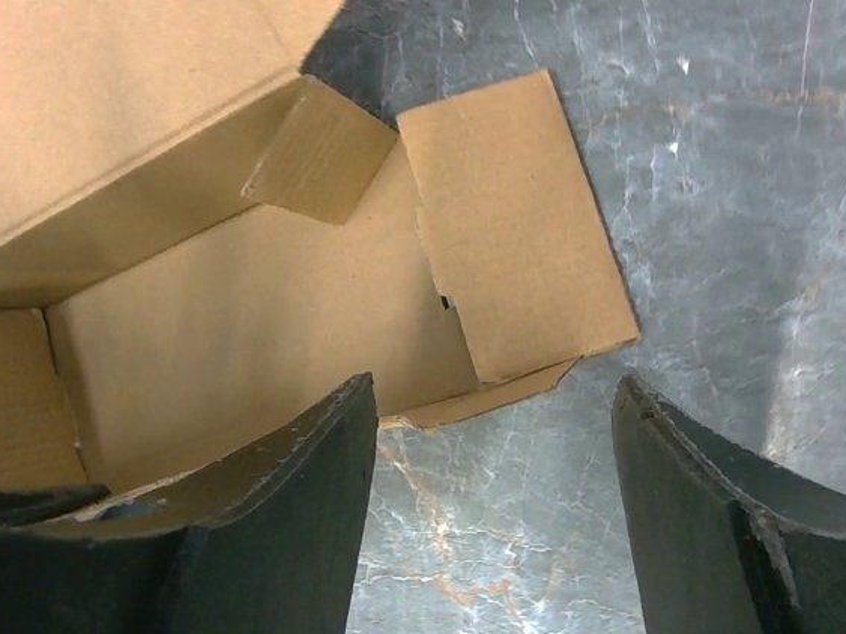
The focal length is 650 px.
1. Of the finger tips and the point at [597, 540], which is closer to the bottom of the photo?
the point at [597, 540]
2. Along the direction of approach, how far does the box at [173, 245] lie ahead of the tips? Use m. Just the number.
0.093
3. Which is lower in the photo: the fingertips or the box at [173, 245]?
the fingertips
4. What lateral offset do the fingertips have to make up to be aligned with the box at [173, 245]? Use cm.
12.2 to the left
